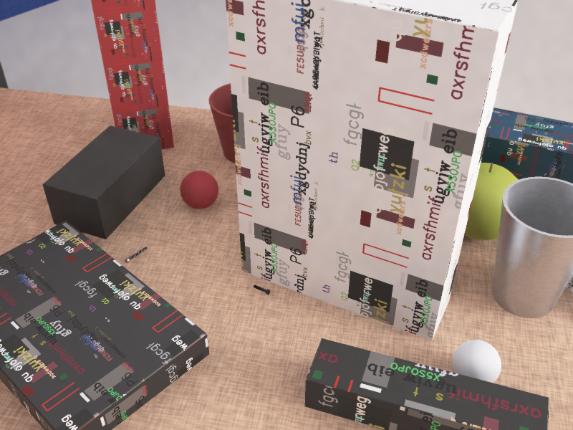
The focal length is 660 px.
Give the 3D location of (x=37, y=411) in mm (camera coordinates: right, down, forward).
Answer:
(-193, 152, 515)

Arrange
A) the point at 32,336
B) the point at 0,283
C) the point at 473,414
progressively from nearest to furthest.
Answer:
the point at 473,414 < the point at 32,336 < the point at 0,283

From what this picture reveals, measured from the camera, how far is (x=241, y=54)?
20.25 inches

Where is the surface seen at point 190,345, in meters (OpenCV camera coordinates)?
(-0.082, 0.111, 0.564)

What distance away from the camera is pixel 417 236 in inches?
21.24

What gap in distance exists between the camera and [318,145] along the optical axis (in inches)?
20.96

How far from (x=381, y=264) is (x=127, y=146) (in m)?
0.335

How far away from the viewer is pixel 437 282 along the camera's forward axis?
559 millimetres

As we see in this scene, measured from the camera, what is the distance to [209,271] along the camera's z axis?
673 millimetres

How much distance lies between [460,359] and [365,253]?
118 millimetres

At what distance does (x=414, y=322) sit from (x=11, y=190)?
1.604 ft

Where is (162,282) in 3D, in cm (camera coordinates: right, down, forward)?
(-12.3, 6.8, 66.2)

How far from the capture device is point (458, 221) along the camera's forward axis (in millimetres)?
514

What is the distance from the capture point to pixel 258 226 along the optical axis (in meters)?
0.621

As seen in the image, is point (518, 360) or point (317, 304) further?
point (317, 304)

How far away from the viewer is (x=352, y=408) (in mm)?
531

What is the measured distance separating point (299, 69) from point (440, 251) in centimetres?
18.5

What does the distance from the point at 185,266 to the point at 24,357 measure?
7.17 inches

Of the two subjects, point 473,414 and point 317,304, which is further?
point 317,304

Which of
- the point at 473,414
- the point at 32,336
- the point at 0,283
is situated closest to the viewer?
the point at 473,414

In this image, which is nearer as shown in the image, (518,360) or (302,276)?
(518,360)

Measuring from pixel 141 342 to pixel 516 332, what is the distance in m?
0.340

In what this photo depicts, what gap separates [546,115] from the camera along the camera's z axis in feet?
8.877
